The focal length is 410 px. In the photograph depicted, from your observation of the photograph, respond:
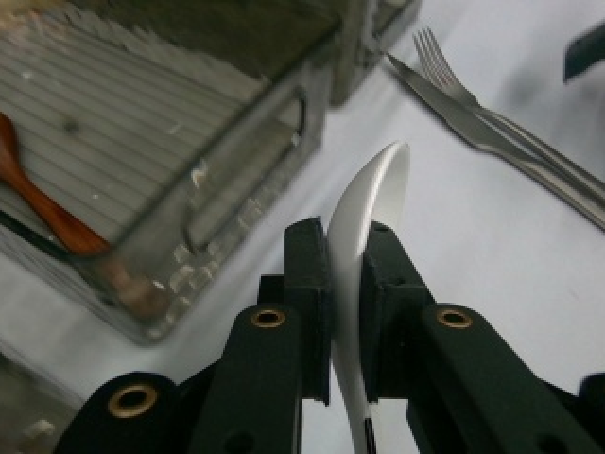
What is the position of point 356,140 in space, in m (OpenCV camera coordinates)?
(0.032, -0.052, 0.248)

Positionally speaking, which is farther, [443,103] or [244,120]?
[443,103]

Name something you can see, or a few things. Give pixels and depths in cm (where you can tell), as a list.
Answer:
- white spoon [367,218]
- brown spoon [2,161]: 20.7 cm

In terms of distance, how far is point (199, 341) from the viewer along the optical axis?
0.576ft

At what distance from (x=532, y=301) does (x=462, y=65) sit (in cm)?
18.4

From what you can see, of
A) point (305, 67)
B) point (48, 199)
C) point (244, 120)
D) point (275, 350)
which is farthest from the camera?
point (48, 199)

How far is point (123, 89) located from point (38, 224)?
0.10 meters

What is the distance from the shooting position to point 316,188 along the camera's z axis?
22.6 cm

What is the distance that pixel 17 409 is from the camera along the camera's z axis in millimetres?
153

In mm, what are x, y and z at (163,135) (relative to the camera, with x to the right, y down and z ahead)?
(-81, -54, 239)

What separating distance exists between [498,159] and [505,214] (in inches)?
1.62

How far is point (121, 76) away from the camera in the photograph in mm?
266

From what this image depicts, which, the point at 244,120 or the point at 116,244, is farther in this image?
the point at 244,120

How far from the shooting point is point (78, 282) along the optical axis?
13.0cm

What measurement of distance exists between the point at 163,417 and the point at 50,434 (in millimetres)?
133

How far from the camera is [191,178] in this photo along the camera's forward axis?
13.1 cm

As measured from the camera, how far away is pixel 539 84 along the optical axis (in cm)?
29.3

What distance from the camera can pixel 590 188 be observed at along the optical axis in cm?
23.8
